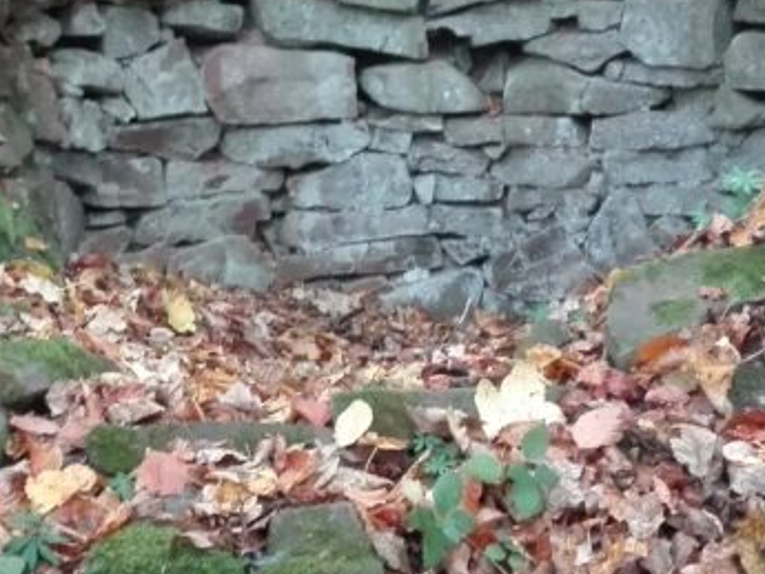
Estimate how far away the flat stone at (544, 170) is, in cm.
395.0
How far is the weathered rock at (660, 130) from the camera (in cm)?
412.8
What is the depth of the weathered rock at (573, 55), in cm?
392.5
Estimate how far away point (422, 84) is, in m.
3.421
